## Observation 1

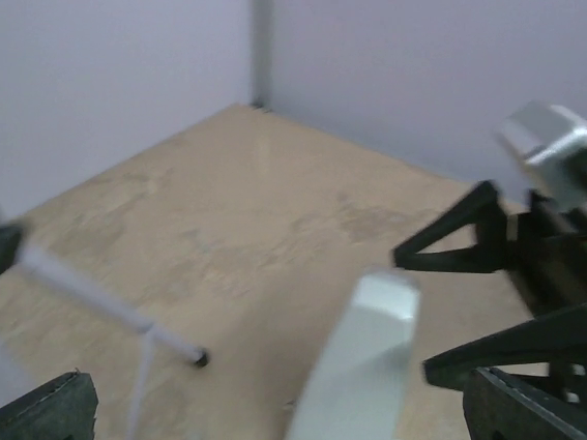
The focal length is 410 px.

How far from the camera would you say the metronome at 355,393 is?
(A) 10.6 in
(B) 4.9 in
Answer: (A) 10.6 in
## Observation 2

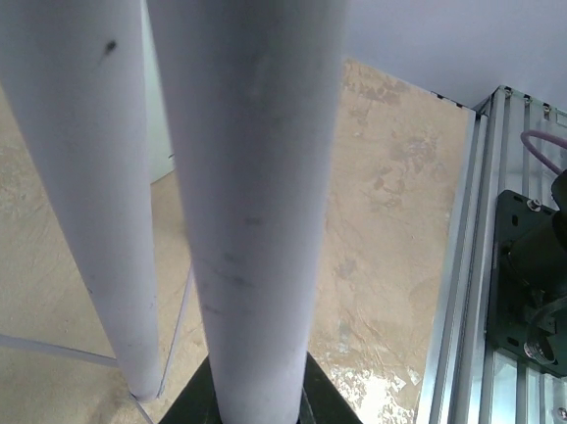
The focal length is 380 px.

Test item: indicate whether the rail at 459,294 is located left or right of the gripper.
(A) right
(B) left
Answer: (A) right
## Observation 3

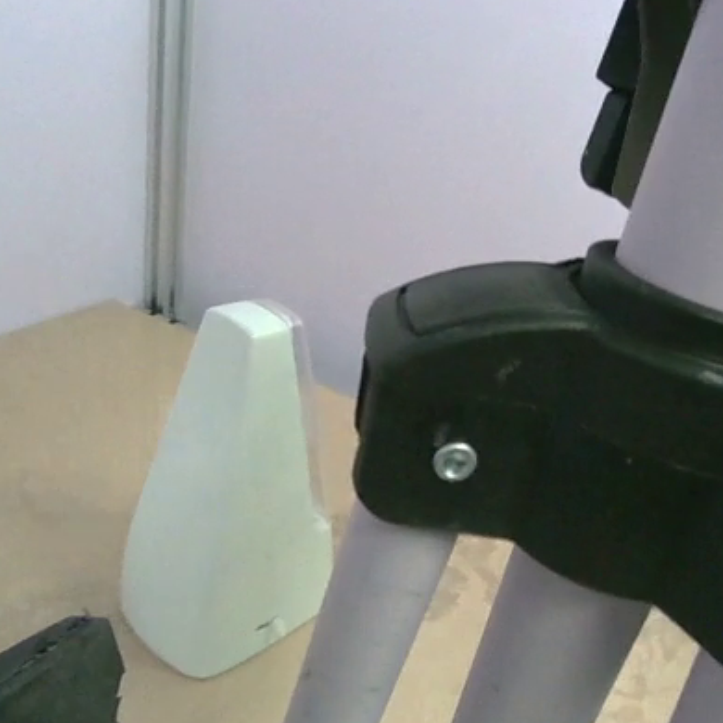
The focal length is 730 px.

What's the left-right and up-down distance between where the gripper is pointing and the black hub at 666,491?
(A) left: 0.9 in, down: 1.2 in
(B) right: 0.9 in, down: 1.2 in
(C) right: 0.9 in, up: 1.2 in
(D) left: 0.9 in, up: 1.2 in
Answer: (C) right: 0.9 in, up: 1.2 in
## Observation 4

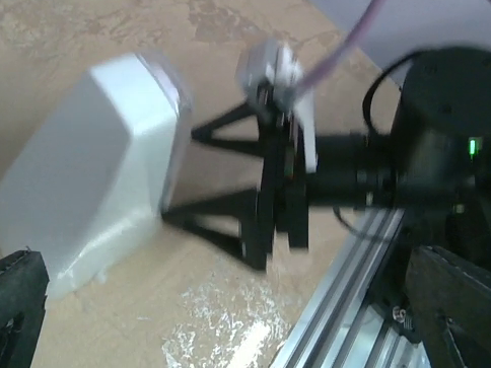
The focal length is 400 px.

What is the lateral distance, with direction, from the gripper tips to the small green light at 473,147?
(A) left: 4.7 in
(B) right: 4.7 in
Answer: (B) right: 4.7 in
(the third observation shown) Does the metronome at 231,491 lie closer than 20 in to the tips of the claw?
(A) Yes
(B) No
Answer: (A) Yes
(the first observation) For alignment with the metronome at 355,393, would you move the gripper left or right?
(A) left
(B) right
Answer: (B) right
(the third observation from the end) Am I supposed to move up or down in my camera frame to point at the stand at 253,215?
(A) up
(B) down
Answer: (A) up
